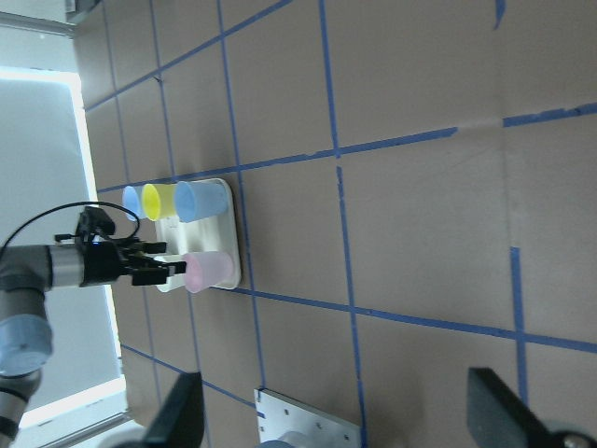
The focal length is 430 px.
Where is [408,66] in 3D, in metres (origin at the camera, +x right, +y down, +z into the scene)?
(0.134, -0.196, 0.540)

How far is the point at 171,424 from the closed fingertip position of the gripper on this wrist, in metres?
0.065

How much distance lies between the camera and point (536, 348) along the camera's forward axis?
18.87 inches

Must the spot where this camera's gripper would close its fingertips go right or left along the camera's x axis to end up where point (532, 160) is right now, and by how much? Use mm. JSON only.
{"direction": "right", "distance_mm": 232}

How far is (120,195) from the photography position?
46.78 inches

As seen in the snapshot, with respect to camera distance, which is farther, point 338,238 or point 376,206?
point 338,238

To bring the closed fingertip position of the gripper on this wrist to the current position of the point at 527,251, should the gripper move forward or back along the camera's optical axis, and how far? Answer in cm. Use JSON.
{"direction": "forward", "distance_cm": 31.2}

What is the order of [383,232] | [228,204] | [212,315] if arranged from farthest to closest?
[212,315], [228,204], [383,232]

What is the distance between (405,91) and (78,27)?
43.01 inches

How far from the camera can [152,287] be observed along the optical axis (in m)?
1.138

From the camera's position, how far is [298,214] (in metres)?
0.714

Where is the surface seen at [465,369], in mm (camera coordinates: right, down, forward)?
(207, 182, 544)

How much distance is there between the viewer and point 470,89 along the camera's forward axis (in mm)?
490

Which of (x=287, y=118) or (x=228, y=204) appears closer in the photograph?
(x=287, y=118)

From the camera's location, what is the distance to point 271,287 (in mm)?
791

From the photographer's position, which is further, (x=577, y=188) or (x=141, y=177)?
(x=141, y=177)

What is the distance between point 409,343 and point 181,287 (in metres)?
0.609

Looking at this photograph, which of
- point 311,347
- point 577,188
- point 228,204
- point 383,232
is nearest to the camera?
point 577,188

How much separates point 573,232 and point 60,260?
67.8 cm

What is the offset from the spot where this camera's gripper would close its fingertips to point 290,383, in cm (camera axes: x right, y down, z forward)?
(-3.0, 23.3, 63.3)

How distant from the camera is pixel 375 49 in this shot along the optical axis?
569 mm

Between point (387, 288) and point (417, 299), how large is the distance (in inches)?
1.86

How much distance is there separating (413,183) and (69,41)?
47.53 inches

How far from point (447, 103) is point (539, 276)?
22.1cm

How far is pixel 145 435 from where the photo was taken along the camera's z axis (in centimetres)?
11.3

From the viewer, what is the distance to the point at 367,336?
2.126 ft

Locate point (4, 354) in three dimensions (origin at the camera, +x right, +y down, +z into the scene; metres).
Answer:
(-0.371, 0.163, 0.539)
